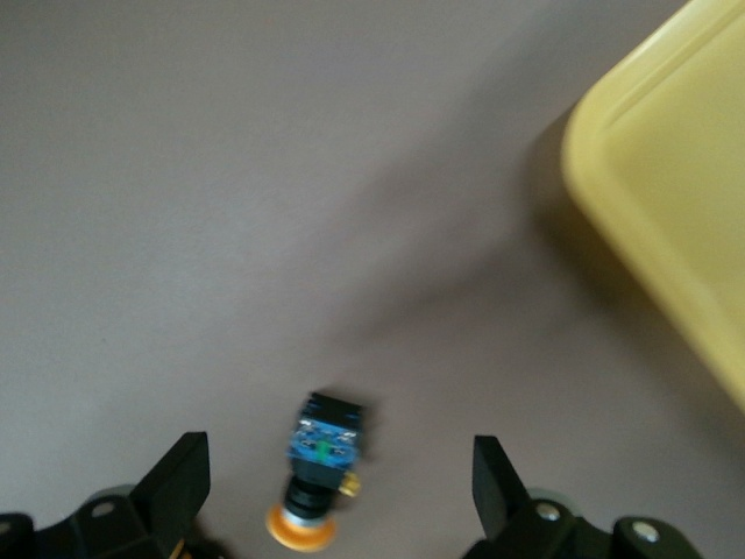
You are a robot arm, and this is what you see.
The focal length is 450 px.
Q1. What lateral offset do the fingertips have to make up to be aligned with the yellow tray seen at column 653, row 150?
A1. 15.2cm right

Q2. vertical offset, wrist-cam image, gripper line to the yellow tray
A2. 11.8cm up

